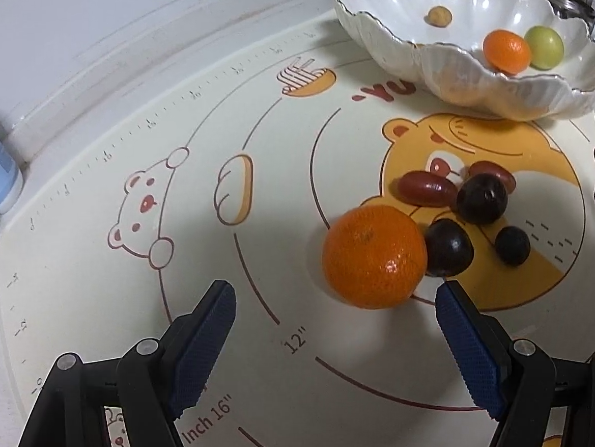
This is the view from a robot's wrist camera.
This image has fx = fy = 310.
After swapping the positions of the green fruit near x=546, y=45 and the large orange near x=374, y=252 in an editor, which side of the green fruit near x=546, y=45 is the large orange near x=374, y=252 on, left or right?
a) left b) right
b
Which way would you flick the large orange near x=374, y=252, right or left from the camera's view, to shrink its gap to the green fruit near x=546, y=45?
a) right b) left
a
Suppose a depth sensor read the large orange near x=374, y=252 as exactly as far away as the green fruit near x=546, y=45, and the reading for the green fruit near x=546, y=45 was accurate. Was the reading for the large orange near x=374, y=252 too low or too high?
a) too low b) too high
b
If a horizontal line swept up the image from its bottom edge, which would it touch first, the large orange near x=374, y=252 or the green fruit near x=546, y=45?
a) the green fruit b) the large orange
b
